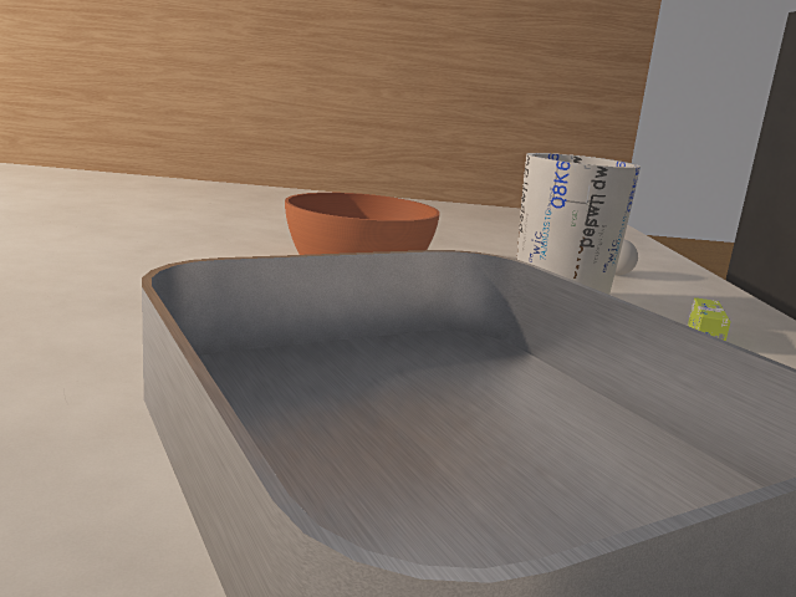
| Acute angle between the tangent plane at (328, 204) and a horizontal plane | 81° |
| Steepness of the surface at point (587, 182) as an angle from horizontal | 89° |
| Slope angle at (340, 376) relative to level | 0° |
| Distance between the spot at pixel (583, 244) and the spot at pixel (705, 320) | 9.7cm |
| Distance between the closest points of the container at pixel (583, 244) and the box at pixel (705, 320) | 6.0cm |
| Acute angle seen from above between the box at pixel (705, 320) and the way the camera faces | 15° |
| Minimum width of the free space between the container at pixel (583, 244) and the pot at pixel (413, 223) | 6.9cm |
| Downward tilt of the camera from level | 17° |
